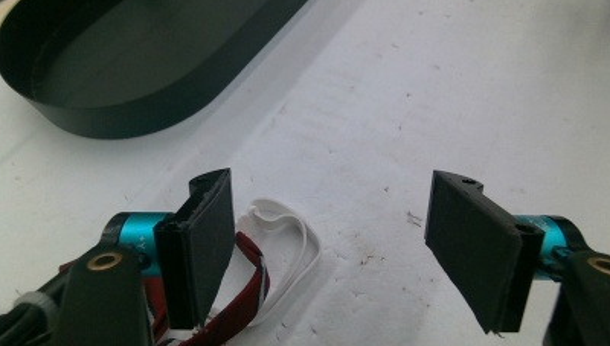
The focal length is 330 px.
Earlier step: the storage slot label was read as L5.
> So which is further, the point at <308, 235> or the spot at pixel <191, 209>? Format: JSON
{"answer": "point at <308, 235>"}
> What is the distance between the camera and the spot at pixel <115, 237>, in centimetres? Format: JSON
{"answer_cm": 7.3}
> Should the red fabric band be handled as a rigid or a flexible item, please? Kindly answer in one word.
Flexible
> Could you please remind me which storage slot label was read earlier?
Slot label L5
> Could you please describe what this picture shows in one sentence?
Two black gripper fingers with blue-teal parts are open above a scuffed white surface, with a dark rounded tray at the upper left and red and white bands near the left finger.
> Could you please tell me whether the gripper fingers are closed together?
No, the gripper fingers are apart.
